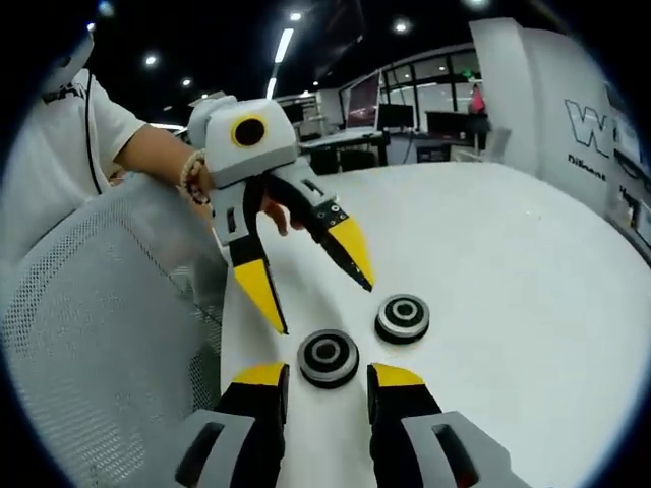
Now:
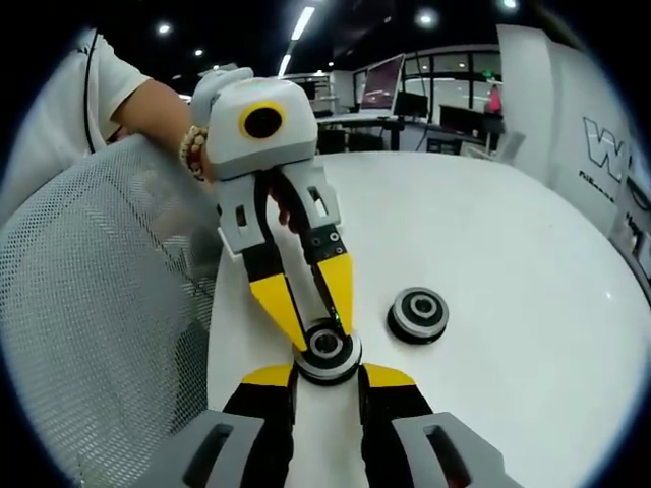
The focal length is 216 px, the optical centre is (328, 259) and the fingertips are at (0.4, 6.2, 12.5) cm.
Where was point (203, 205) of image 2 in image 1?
[204, 237]
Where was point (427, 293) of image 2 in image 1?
[408, 298]
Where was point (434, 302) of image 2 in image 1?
[415, 305]
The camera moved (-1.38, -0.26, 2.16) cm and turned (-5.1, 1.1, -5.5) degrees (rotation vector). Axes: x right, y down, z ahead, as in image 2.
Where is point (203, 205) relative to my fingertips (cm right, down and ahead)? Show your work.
Match in image 1: (204, 237)
Lens distortion: too large to triangulate
Estimated depth ≈ 26.2 cm
Right of the camera ≈ -17.6 cm
Down from the camera ≈ -7.6 cm
From the fingertips = (right, down, depth) − fingertips = (-17.6, -7.6, 26.2) − (0.4, 6.2, 12.5) = (-18.0, -13.8, 13.7) cm
Would the fingertips close on that exact spot? no
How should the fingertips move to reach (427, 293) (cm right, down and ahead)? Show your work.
Match in image 1: (408, 298)
Lens distortion: too large to triangulate
Estimated depth ≈ 14.6 cm
Right of the camera ≈ 7.3 cm
Down from the camera ≈ 2.5 cm
From the fingertips = (right, down, depth) − fingertips = (7.3, 2.5, 14.6) − (0.4, 6.2, 12.5) = (6.9, -3.7, 2.1) cm
Would the fingertips close on that exact spot? no
